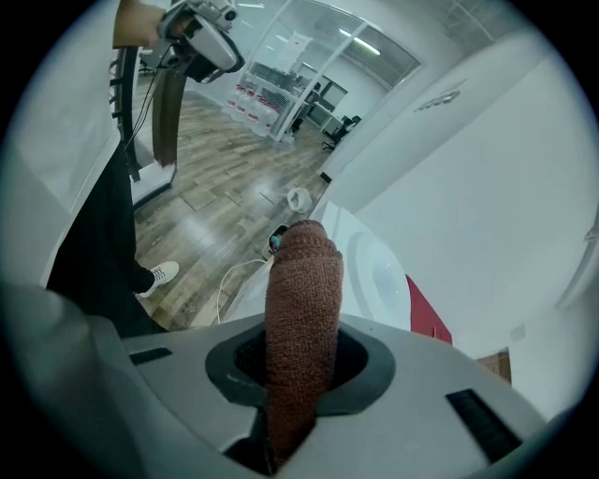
Depth to the spot at x=372, y=278, please.
(A) 191 mm (B) 410 mm
-> A
Any idea how far the brown cloth @ x=301, y=282 is from the spot at x=290, y=301?
-> 12 mm.
I'd like the distance from the camera to the brown cloth @ x=301, y=282.
(A) 71 mm (B) 34 mm
-> A
